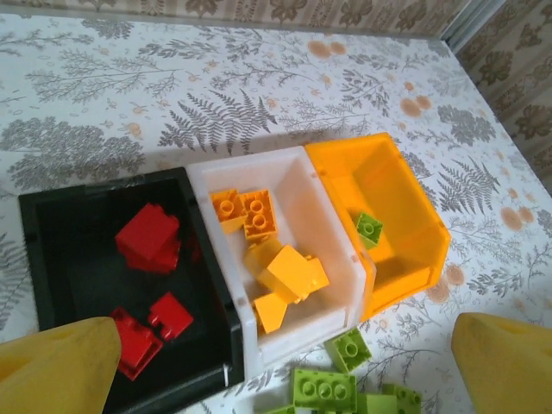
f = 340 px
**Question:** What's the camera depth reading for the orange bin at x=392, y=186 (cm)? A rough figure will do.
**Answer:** The orange bin at x=392, y=186 sits about 39 cm away.

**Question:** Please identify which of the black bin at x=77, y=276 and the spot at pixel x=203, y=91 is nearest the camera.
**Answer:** I'd say the black bin at x=77, y=276.

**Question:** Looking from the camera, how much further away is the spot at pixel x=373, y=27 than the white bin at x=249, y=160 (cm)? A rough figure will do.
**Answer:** Just about 35 cm.

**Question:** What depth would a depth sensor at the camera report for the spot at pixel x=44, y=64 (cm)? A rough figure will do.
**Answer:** The depth is 37 cm.

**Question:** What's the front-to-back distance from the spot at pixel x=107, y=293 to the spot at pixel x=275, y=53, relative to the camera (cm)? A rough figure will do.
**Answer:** Estimated 22 cm.

